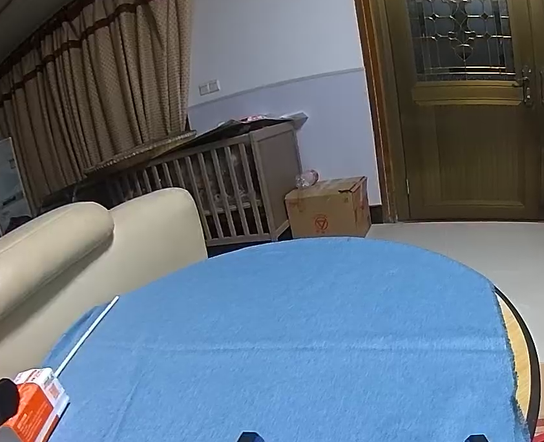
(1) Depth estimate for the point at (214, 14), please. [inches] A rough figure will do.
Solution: 111 inches
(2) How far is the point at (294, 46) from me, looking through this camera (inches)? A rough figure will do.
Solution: 105 inches
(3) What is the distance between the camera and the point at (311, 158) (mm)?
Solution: 2890 millimetres
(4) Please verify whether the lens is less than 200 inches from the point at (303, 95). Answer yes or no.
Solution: yes
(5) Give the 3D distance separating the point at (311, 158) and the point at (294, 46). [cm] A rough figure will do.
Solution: 86 centimetres
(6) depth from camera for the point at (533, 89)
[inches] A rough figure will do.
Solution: 84 inches
